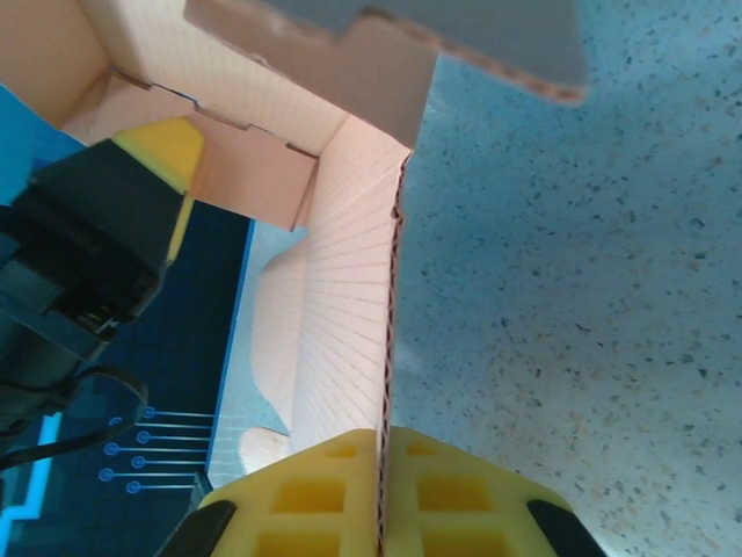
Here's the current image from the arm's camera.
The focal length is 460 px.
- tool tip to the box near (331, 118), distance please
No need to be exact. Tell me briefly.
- Distance from the fingertips to the box near (331, 118): 14 centimeters.
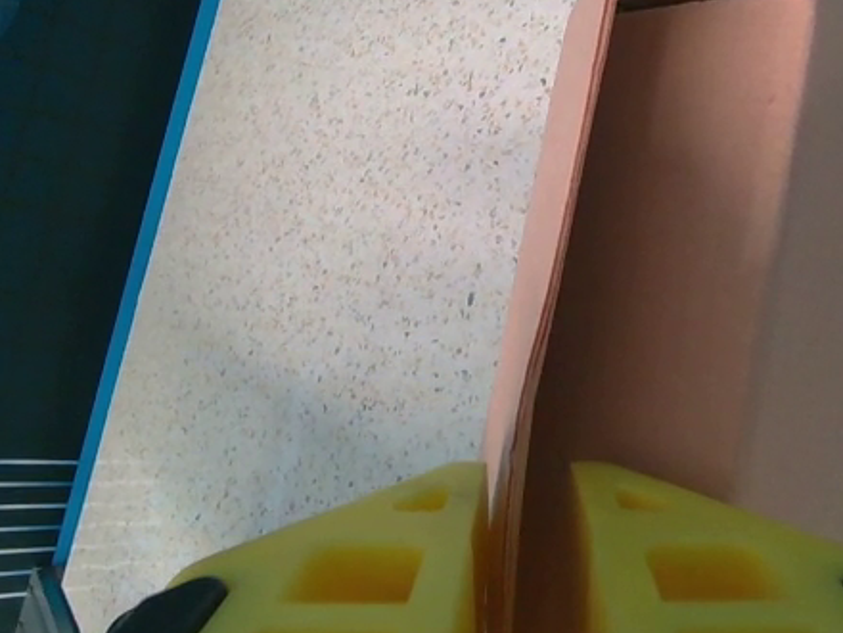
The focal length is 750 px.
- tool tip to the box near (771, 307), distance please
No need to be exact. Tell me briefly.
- Distance from the fingertips to the box near (771, 307): 4 centimeters.
